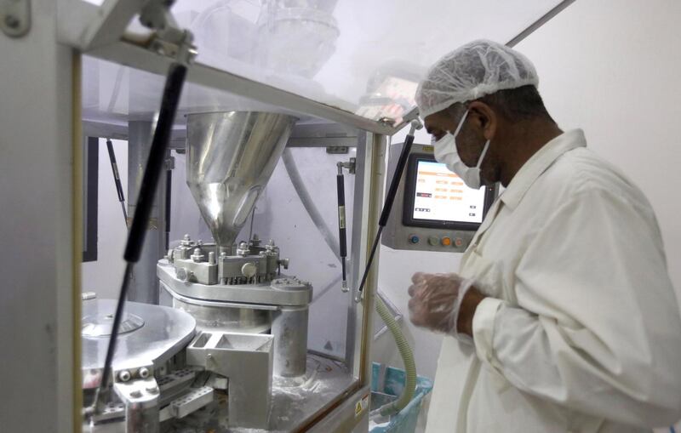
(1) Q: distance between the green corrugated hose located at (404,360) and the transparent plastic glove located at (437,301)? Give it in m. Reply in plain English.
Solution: approx 0.891 metres
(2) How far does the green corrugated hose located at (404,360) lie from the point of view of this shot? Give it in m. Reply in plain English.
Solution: Close to 1.701 metres.
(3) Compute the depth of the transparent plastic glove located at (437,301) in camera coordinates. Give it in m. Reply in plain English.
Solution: It's 0.880 metres away.
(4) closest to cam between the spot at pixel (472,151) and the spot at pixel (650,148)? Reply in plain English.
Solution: The spot at pixel (472,151).
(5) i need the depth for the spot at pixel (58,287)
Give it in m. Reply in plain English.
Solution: The spot at pixel (58,287) sits about 0.627 metres away.
